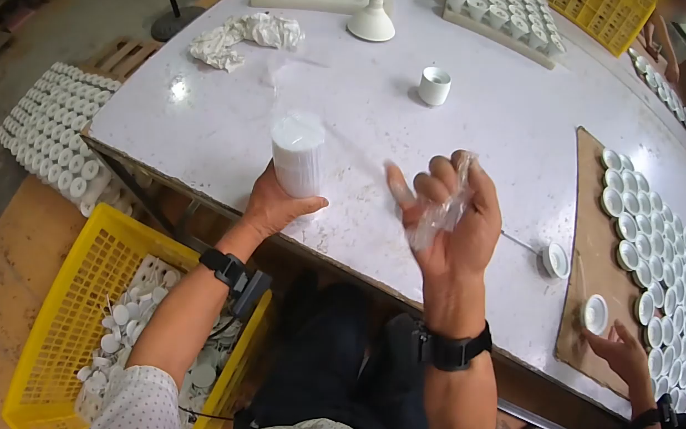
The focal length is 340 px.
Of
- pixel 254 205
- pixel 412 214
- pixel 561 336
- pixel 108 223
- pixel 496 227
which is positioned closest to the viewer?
pixel 496 227

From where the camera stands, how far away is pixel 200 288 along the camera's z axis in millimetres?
359

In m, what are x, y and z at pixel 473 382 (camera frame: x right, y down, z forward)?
(0.137, 0.162, 0.295)

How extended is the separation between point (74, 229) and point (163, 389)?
1411mm

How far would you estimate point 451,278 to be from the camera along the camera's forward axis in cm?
28.5

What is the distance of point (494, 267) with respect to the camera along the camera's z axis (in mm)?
542

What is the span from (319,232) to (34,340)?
0.88 metres

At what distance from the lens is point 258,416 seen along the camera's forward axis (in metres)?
0.47

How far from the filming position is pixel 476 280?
28.5 cm

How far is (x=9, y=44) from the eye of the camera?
162.3cm

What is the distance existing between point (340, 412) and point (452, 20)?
100.6cm

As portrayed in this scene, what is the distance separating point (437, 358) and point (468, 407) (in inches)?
2.80

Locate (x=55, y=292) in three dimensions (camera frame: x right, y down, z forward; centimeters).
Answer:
(-79.9, 19.8, 68.4)

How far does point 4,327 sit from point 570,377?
1.93 meters

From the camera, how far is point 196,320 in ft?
1.14

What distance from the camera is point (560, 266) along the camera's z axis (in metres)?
0.55

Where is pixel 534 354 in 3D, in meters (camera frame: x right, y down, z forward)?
(0.340, 0.224, 0.484)

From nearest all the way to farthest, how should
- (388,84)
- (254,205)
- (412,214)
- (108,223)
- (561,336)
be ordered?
(412,214) → (254,205) → (561,336) → (388,84) → (108,223)

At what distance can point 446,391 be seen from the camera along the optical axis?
30.4cm

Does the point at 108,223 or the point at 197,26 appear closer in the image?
the point at 197,26

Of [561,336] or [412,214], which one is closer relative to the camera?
[412,214]

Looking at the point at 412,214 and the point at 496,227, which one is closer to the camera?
the point at 496,227

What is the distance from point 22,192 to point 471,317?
6.503 feet
